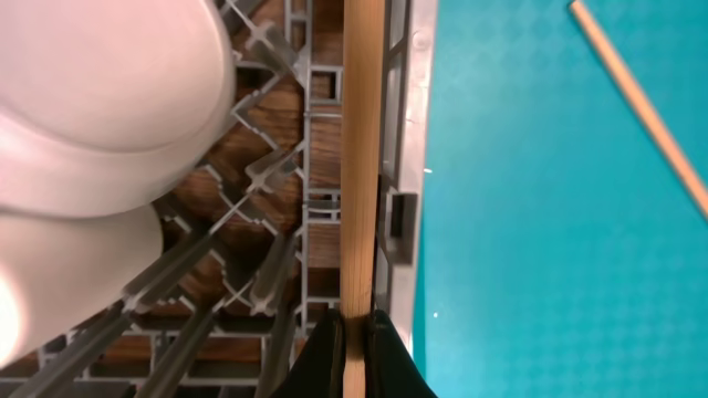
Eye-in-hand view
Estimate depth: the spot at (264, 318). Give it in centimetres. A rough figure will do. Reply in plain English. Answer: The distance from the camera to the spot at (264, 318) is 25 cm.
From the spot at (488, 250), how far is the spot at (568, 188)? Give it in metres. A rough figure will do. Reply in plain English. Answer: The distance from the spot at (488, 250) to the spot at (568, 188) is 0.07 m.
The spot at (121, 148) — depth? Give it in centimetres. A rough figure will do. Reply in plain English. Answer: The spot at (121, 148) is at a depth of 12 cm.
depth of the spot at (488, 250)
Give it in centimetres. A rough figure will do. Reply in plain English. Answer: The z-distance from the camera to the spot at (488, 250) is 25 cm.
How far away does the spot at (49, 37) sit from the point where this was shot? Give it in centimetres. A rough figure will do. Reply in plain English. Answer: From where the picture was taken, the spot at (49, 37) is about 11 cm away.
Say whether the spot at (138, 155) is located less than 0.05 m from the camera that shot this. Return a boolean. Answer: false
